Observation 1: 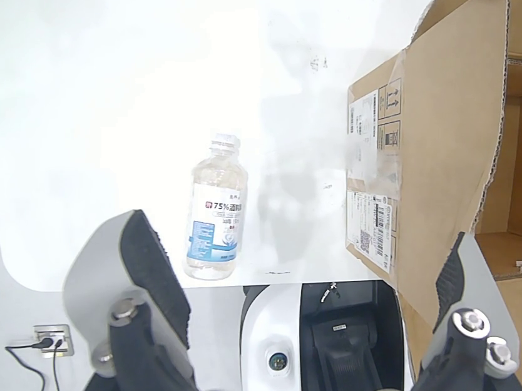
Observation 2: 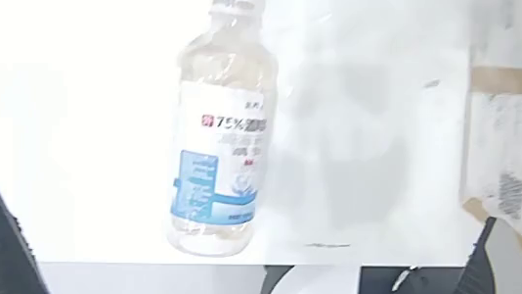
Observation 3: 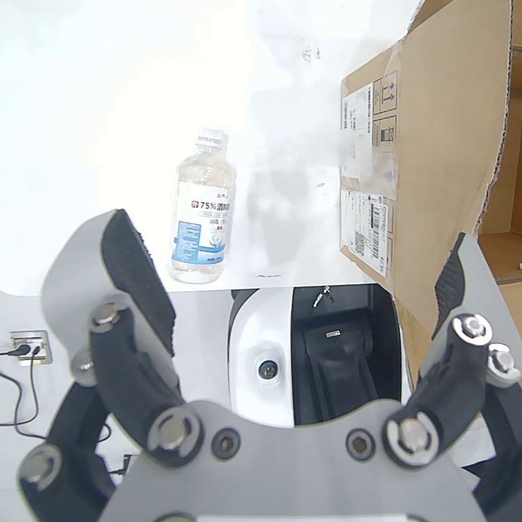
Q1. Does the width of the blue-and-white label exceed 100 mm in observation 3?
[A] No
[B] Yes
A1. [A]

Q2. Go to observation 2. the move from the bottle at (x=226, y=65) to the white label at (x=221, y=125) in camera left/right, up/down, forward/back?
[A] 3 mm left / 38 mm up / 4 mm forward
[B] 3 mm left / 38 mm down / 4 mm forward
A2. [B]

